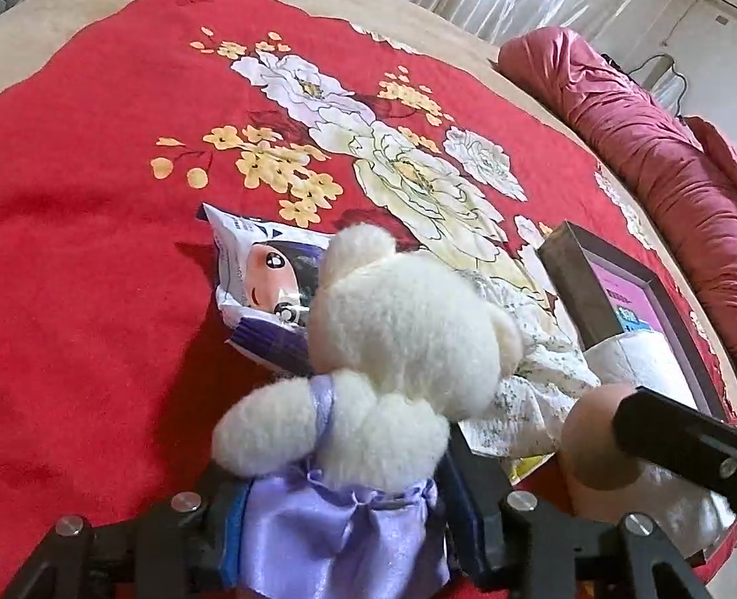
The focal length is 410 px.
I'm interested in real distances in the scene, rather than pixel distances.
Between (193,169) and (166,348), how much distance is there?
11.0 cm

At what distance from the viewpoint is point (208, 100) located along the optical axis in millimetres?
257

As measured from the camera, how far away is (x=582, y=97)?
918 mm

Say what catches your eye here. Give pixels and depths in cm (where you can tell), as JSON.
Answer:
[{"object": "snack packet", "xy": [261, 278], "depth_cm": 15.4}, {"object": "white plush bear", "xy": [394, 357], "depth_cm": 8.6}, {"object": "maroon quilt", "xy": [712, 225]}, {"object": "red floral blanket", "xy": [15, 318], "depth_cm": 11.2}]

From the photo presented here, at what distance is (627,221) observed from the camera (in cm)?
61.2

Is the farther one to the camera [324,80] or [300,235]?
[324,80]

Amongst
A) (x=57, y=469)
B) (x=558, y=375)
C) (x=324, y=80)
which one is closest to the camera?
(x=57, y=469)

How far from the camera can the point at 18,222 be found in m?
0.14

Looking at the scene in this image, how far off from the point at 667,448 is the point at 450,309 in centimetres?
7.7

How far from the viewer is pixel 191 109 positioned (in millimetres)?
239

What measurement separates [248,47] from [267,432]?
0.42 metres

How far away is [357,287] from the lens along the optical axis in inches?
3.53

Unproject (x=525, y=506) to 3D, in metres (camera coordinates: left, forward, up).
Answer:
(-0.033, 0.072, -0.042)

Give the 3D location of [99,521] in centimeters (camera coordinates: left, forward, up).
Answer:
(8.3, 9.1, -6.8)

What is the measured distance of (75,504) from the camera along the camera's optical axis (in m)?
0.09

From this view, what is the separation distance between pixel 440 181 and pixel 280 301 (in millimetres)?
236

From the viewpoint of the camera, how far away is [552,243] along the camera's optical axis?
332mm

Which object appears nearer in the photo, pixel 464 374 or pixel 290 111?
pixel 464 374
